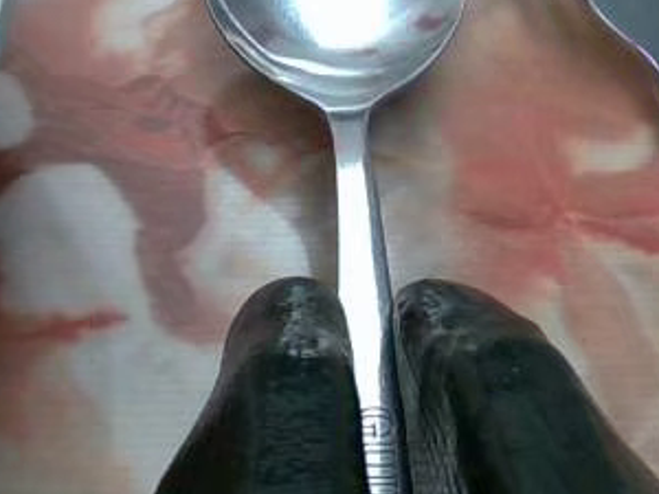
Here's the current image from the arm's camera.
Q1. I want to know how far the spot at (x=194, y=380) is from the camera. Use centimetres. Return JSON.
A1. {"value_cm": 10.9}

Q2. I want to know how far the spot at (x=317, y=93) is from the camera. Use centimetres. Return JSON.
A2. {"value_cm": 13.8}

Q3. I want to know how far the spot at (x=466, y=319) is from the camera. Use centimetres. Return JSON.
A3. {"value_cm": 8.7}

Q4. I want to know how far the spot at (x=209, y=284) is from the camera. Use centimetres. Return JSON.
A4. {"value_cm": 11.8}

Q5. I want to know how far the spot at (x=113, y=222) is from the camera. Use centimetres. Return JSON.
A5. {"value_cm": 12.3}

Q6. I want to know how far the spot at (x=86, y=51) is from the camera. Use centimetres. Return JSON.
A6. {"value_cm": 14.4}

Q7. Can you tell how far the spot at (x=308, y=189) is from the camera (centimetres)? Return JSON.
A7. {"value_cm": 13.3}

